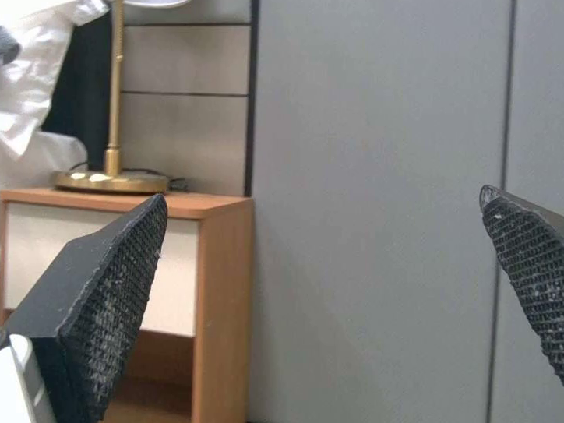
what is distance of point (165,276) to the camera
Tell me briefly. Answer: Around 629 mm.
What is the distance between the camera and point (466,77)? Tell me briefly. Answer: 784 mm.
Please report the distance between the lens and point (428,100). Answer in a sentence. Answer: It's about 804 mm away.
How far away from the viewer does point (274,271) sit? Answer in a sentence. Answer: That's 901 mm.
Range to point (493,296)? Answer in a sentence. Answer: It's 794 mm away.
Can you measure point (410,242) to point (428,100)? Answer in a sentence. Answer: That's roughly 235 mm.
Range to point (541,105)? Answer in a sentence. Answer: The depth is 757 mm.
